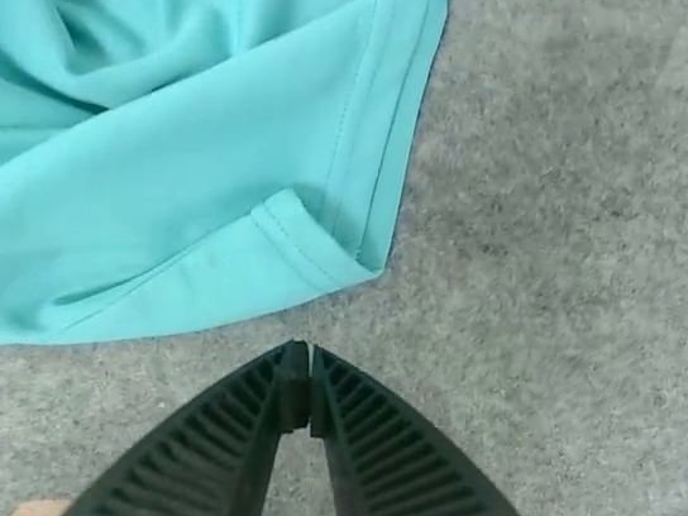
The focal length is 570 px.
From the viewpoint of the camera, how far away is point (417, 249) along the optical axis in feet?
0.722

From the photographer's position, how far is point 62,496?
218 mm

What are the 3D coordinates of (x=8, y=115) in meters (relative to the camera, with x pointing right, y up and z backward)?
(-0.116, 0.049, -0.199)

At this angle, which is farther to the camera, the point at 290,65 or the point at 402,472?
the point at 290,65

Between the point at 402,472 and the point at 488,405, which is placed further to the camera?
the point at 488,405

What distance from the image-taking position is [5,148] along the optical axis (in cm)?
19.8

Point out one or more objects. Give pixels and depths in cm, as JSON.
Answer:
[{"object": "teal shirt", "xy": [156, 202], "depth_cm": 20.4}]

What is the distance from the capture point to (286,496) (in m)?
0.215

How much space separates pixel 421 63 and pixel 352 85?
27 millimetres

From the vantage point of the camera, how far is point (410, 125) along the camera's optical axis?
21.4cm

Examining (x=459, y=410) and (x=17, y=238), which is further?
(x=459, y=410)

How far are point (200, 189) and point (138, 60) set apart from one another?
0.048 m

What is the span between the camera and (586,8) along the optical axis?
215 mm

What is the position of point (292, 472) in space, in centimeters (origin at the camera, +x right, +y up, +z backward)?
(-1.9, -8.1, -21.5)

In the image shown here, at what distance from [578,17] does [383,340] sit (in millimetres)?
143

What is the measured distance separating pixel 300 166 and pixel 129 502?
0.148 m

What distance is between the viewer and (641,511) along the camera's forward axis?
242 mm

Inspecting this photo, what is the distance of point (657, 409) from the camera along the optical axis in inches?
9.35
